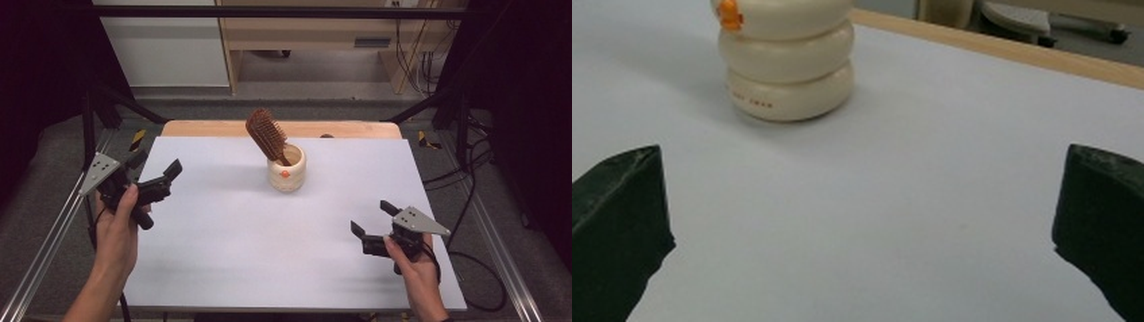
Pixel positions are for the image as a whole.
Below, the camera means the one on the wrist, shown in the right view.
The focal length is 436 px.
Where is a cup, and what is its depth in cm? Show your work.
Pixel: (785, 41)
Opposite edges: (722, 54), (852, 29)
Size in the image = √((852 − 722)² + (54 − 29)²) = 132 px
True size ≈ 9.4 cm
Depth = focal length × true size ÷ size in the image = 436 × 9.4 ÷ 132 = 31.0 cm
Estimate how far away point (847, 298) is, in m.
0.20
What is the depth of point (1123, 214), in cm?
7.7
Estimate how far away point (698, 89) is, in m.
0.38
